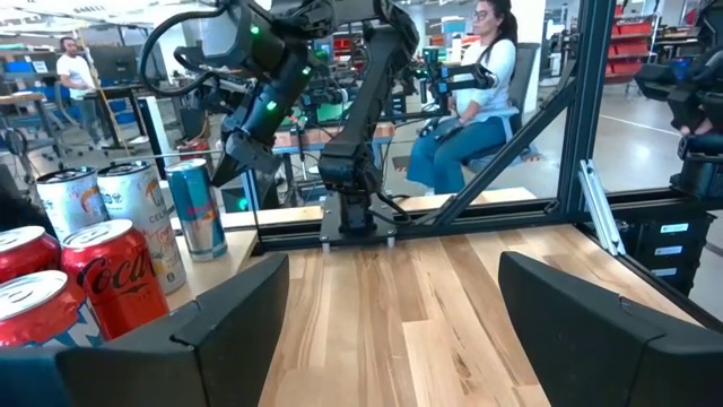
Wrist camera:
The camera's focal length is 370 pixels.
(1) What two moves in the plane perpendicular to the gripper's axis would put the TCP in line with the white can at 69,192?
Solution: left by 0.323 m and down by 0.061 m
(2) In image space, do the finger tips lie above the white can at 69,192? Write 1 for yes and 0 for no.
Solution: 0
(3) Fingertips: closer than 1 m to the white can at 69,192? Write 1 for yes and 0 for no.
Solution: 1
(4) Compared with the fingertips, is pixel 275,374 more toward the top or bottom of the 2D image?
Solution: bottom
